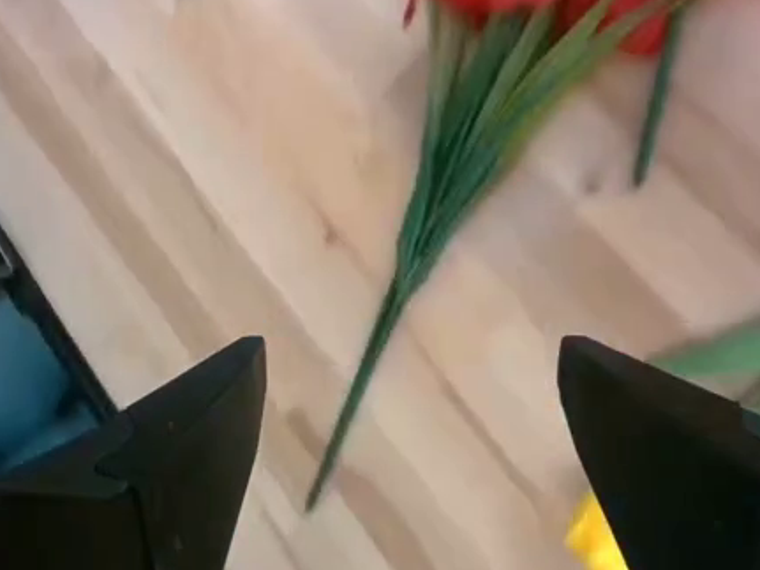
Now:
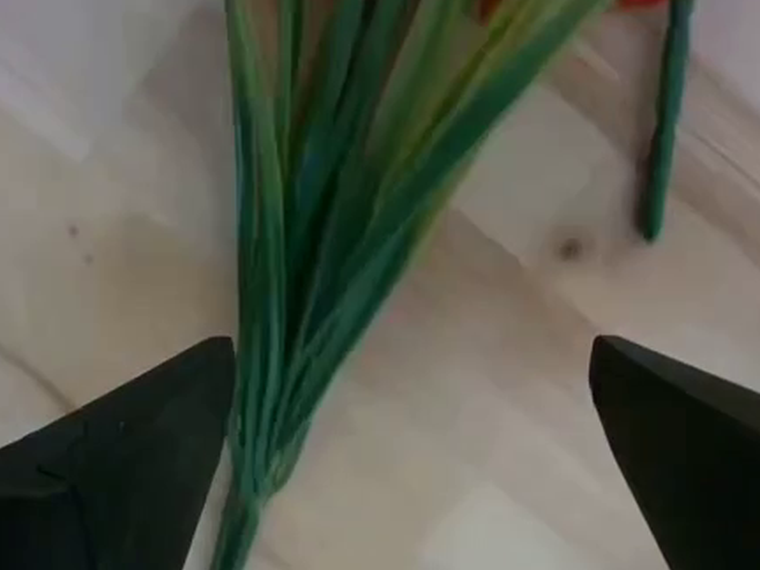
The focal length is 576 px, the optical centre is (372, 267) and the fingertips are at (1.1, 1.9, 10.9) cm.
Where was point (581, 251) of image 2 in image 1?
[598, 190]
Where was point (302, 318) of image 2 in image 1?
[438, 190]
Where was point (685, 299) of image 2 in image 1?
[659, 227]
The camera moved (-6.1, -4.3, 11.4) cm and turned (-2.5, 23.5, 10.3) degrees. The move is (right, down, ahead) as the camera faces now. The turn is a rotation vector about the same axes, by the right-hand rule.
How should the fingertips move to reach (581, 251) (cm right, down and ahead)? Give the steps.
Match in image 1: (598, 190)
Lens distortion: small
Without the rotation = (598, 190) rotated by (2.5, -23.5, -10.3) degrees = (335, 153)
Parallax in x = 335 - 581 = -246 px
Pixels from centre = 335 - 372 = -37 px
Depth = (focal length × move right - pixels from centre × move ahead) / parallax = (576 × (-6.1) - (-37) × 11.4) / (-246) = (-3513.6 - (-421.8)) / (-246) = -3091.8 / (-246) = 12.6 cm
Right of the camera = (x - centre x) × depth / focal length = (581 - 372) × 12.6 / 576 = 4.6 cm
Down from the camera = (y - centre y) × depth / focal length = (251 - 267) × 12.6 / 576 = -0.3 cm
Offset = (right, down, depth) - fingertips = (4.6, -0.3, 12.6) - (1.1, 1.9, 10.9) = (3.5, -2.2, 1.7) cm
Between the fingers? no
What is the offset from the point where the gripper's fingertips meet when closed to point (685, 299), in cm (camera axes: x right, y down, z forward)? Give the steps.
Match in image 1: (659, 227)
Lens distortion: small
Without the rotation = (659, 227) rotated by (2.5, -23.5, -10.3) degrees = (391, 181)
Parallax in x = 391 - 685 = -294 px
Pixels from centre = 391 - 372 = 19 px
Depth = (focal length × move right - pixels from centre × move ahead) / parallax = (576 × (-6.1) - 19 × 11.4) / (-294) = (-3513.6 - 216.6) / (-294) = -3730.2 / (-294) = 12.7 cm
Right of the camera = (x - centre x) × depth / focal length = (685 - 372) × 12.7 / 576 = 6.9 cm
Down from the camera = (y - centre y) × depth / focal length = (299 - 267) × 12.7 / 576 = 0.7 cm
Offset = (right, down, depth) - fingertips = (6.9, 0.7, 12.7) - (1.1, 1.9, 10.9) = (5.8, -1.2, 1.8) cm
Between the fingers? no
